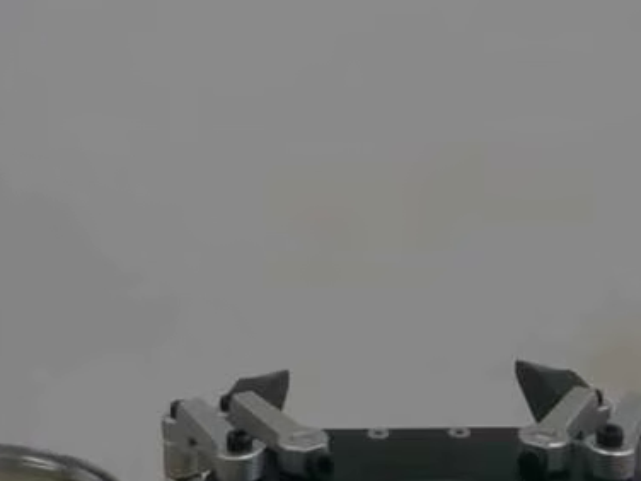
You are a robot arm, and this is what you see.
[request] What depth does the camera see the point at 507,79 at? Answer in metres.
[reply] 0.616 m
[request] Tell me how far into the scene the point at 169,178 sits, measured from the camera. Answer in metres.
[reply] 0.691 m
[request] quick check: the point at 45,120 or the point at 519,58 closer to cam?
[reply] The point at 519,58
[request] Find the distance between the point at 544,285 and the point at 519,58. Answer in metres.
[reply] 0.257 m
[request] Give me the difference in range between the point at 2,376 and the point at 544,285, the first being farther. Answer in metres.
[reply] 0.120 m
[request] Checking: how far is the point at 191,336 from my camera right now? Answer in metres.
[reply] 0.659 m
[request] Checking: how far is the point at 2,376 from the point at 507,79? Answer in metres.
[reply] 0.677 m
